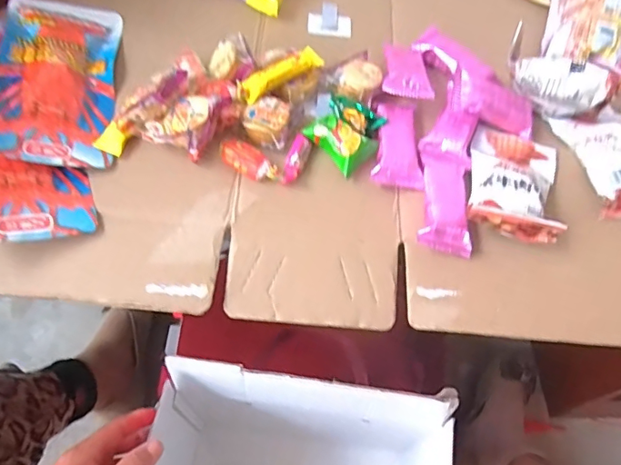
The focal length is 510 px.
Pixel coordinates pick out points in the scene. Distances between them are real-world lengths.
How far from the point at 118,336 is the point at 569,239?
612 millimetres

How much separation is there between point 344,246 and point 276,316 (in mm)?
79

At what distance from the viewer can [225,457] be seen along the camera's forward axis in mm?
633

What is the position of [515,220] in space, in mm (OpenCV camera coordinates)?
(157, -9, 388)

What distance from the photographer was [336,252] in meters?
0.418

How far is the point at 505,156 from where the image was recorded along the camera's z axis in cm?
46.7

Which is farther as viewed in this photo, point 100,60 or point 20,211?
point 100,60

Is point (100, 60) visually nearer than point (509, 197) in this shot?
No

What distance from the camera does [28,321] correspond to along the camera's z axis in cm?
81.6

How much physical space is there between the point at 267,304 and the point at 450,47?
32.4 centimetres

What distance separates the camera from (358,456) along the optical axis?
639 millimetres

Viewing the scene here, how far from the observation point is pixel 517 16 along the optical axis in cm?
57.7

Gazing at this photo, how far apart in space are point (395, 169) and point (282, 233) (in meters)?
0.112

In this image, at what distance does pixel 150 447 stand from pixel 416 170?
31.9 cm

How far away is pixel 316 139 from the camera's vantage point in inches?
17.69

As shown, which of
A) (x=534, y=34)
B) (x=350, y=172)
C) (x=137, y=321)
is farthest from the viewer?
(x=137, y=321)

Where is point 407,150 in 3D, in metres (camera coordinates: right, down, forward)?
(0.085, -0.072, 0.444)

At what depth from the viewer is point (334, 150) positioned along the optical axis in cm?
43.9

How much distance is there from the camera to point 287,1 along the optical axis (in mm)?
551

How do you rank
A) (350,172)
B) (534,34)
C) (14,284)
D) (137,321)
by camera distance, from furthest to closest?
(137,321)
(534,34)
(350,172)
(14,284)

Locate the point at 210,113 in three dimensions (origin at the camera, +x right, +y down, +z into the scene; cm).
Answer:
(-8.1, -9.7, 41.2)

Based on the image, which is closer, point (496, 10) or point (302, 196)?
point (302, 196)

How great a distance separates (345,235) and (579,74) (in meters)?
0.255
